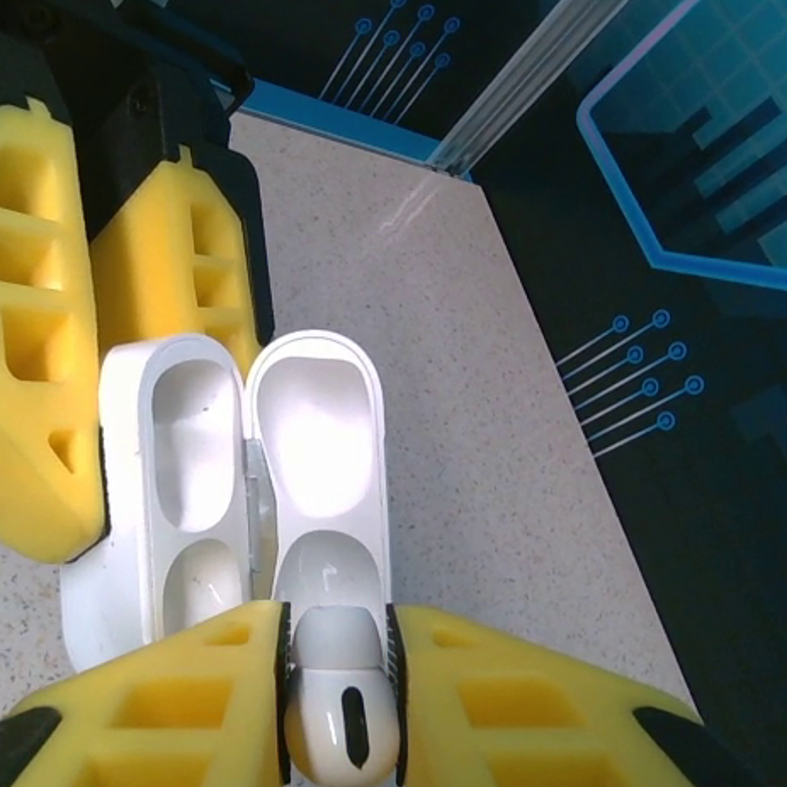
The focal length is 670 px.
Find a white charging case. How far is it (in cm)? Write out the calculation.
Pixel: (203, 451)
Opposite edges: (108, 504), (385, 492)
Apparent size = √((385 - 108)² + (504 - 492)²) = 277 px
Actual size ≈ 4.1 cm
Depth = focal length × actual size / apparent size = 670 × 4.1 / 277 = 9.9 cm
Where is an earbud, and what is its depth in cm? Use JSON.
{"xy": [342, 736], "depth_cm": 7.8}
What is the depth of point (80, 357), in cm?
9.7
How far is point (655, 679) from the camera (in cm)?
58.3
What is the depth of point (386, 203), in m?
0.72
